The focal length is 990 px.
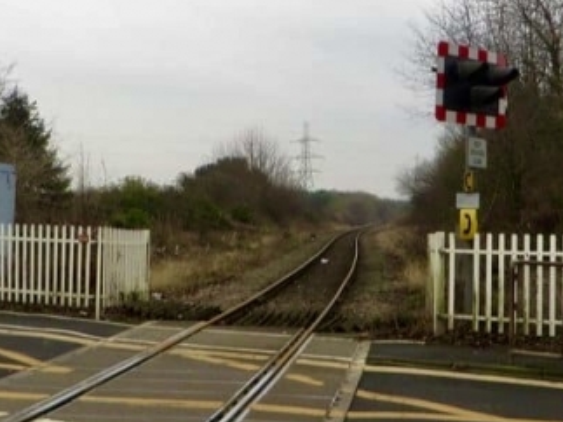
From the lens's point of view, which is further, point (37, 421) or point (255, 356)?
point (255, 356)

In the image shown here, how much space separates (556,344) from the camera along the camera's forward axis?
11261 mm

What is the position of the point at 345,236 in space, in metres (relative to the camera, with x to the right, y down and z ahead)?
(3.61, 1.39, 55.29)

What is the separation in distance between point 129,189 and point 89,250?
96.9 feet

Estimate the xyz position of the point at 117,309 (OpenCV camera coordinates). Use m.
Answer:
(-2.31, 1.39, 14.22)

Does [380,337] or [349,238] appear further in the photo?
[349,238]

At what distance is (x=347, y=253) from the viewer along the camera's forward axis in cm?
3615

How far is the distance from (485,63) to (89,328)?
5913 millimetres

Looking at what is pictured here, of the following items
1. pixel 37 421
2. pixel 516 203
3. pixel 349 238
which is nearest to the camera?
pixel 37 421

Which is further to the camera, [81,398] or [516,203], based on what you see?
[516,203]

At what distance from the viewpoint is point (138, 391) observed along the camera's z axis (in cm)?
835

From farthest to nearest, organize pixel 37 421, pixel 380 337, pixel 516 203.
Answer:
1. pixel 516 203
2. pixel 380 337
3. pixel 37 421

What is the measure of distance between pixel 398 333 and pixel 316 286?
9088mm

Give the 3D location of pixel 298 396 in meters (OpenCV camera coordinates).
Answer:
(0.15, 1.54, 8.31)

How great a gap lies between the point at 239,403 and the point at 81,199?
28.3m

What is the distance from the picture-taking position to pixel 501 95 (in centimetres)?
1171

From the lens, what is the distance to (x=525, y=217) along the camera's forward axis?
67.0 ft

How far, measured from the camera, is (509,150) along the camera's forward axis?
21.9m

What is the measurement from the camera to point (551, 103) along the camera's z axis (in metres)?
21.3

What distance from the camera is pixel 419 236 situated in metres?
31.9

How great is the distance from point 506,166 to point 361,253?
14.8 metres

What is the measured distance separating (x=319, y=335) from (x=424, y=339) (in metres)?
1.31

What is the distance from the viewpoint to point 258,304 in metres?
16.7
